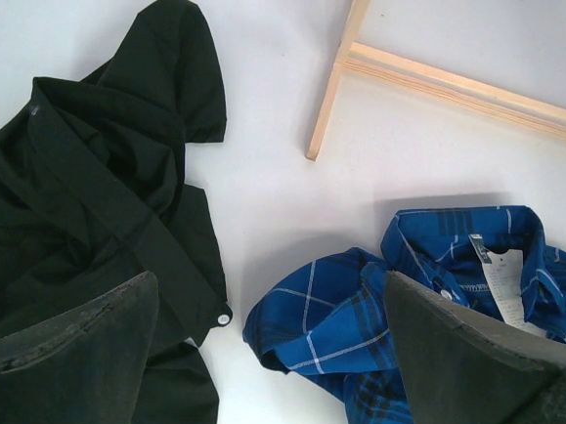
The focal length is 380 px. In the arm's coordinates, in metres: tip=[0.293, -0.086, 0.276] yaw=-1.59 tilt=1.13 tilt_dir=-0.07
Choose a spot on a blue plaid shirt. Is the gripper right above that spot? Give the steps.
Blue plaid shirt: at (319, 326)
Where the gripper would land: (251, 312)
Error right in the image ~ 0.055 m
Error up in the image ~ -0.014 m
Image right, in the arm's axes = (cos(yaw), sin(yaw)) = (cos(-1.59), sin(-1.59)) = (-0.019, -1.000)
Image up, in the arm's axes = (-sin(yaw), cos(yaw)) = (1.000, -0.019)
Move = error right * image right + error up * image up = 0.055 * (-0.019, -1.000) + (-0.014) * (1.000, -0.019) = (-0.015, -0.055) m
Target = tip + move = (0.293, -0.086) + (-0.015, -0.055) = (0.278, -0.141) m
Length of the move = sqrt((-0.015)**2 + (-0.055)**2) = 0.057 m
Lined up (within 0.02 m)? 0.057 >= 0.02, so no
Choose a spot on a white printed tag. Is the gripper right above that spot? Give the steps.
White printed tag: at (503, 269)
Where the gripper would land: (251, 312)
Error right in the image ~ 0.272 m
Error up in the image ~ 0.045 m
Image right, in the arm's axes = (cos(yaw), sin(yaw)) = (cos(-1.59), sin(-1.59)) = (-0.019, -1.000)
Image up, in the arm's axes = (-sin(yaw), cos(yaw)) = (1.000, -0.019)
Move = error right * image right + error up * image up = 0.272 * (-0.019, -1.000) + 0.045 * (1.000, -0.019) = (0.040, -0.273) m
Target = tip + move = (0.293, -0.086) + (0.040, -0.273) = (0.333, -0.359) m
Length of the move = sqrt(0.040**2 + (-0.273)**2) = 0.276 m
Lined up (within 0.02 m)? 0.276 >= 0.02, so no
